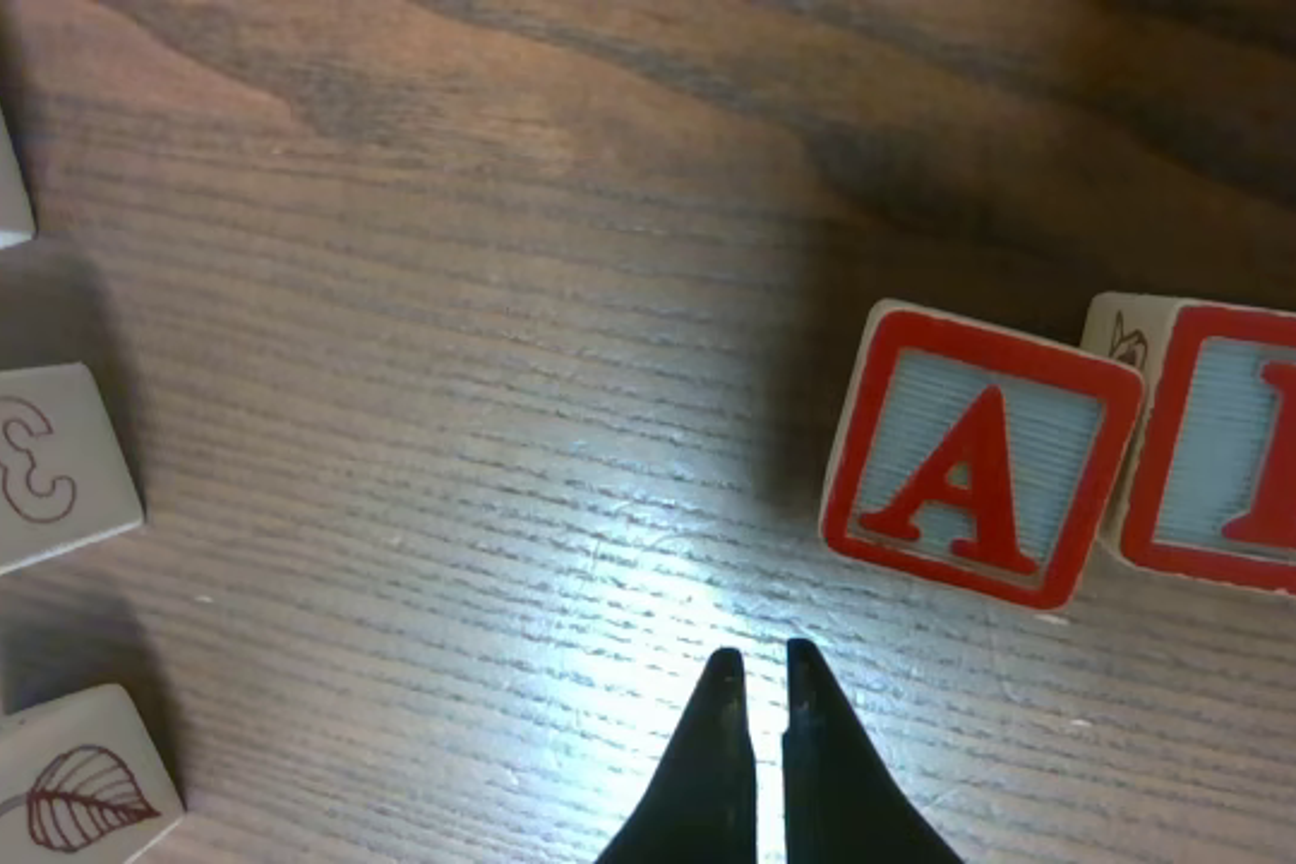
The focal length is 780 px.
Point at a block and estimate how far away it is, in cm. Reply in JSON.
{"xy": [987, 416], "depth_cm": 8.4}
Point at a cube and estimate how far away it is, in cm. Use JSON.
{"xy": [61, 495], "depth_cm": 12.4}
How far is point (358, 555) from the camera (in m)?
0.133
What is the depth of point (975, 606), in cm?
11.9
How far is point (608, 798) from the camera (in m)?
0.134
